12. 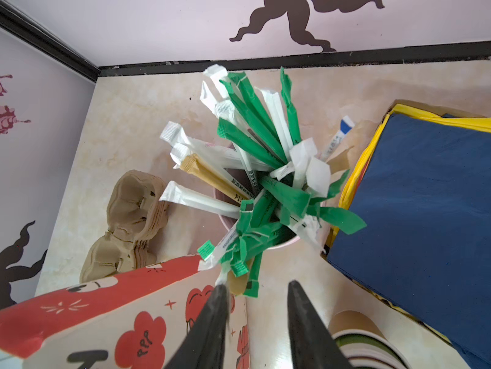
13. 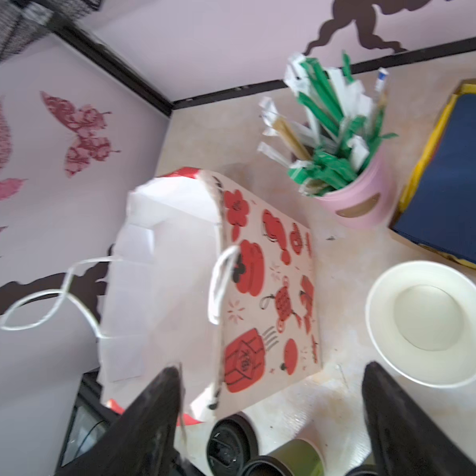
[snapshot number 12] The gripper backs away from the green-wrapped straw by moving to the right.
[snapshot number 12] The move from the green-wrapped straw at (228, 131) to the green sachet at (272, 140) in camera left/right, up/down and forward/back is 0.035 meters to the right, 0.002 meters down and 0.027 meters forward.
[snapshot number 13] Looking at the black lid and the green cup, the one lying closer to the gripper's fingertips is the green cup.
